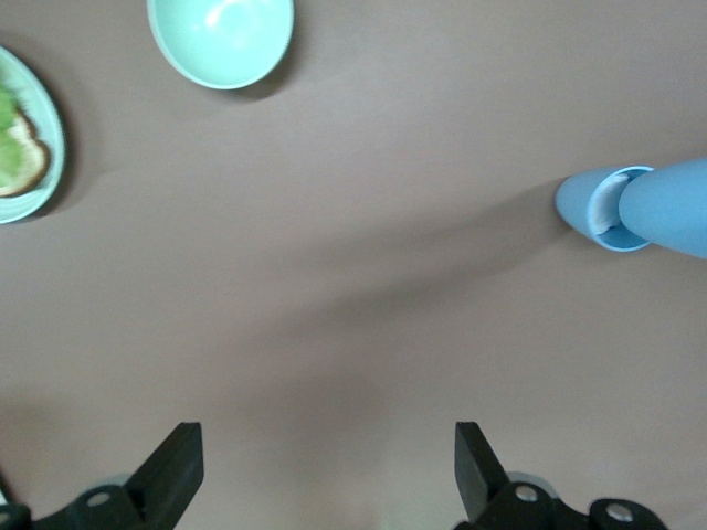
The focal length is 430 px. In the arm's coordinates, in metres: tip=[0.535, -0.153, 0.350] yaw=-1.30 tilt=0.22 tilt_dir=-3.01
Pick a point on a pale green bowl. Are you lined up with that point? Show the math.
Pale green bowl: at (224, 44)
Going straight down, the gripper lands at: (357, 231)
Error right in the picture ≈ -0.134 m
Error up in the picture ≈ 0.203 m
Picture right, in the arm's axes = (cos(yaw), sin(yaw)) = (cos(-1.30), sin(-1.30)) = (0.267, -0.964)
Picture up, in the arm's axes = (-sin(yaw), cos(yaw)) = (0.964, 0.267)
Move = error right · picture right + error up · picture up = -0.134 · (0.267, -0.964) + 0.203 · (0.964, 0.267) = (0.160, 0.183) m
New position = tip + move = (0.535, -0.153) + (0.160, 0.183) = (0.695, 0.030) m
Distance to move = √(0.160² + 0.183²) = 0.243 m
Lined up (within 0.02 m)? 0.243 ≥ 0.02, so no
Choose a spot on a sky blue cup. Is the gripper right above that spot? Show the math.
Sky blue cup: at (588, 198)
Going straight down, the gripper lands at: (357, 231)
Error right in the picture ≈ 0.222 m
Error up in the picture ≈ 0.049 m
Picture right, in the arm's axes = (cos(yaw), sin(yaw)) = (cos(-1.30), sin(-1.30)) = (0.267, -0.964)
Picture up, in the arm's axes = (-sin(yaw), cos(yaw)) = (0.964, 0.267)
Move = error right · picture right + error up · picture up = 0.222 · (0.267, -0.964) + 0.049 · (0.964, 0.267) = (0.107, -0.201) m
New position = tip + move = (0.535, -0.153) + (0.107, -0.201) = (0.642, -0.354) m
Distance to move = √(0.107² + (-0.201)²) = 0.228 m
Lined up (within 0.02 m)? 0.228 ≥ 0.02, so no
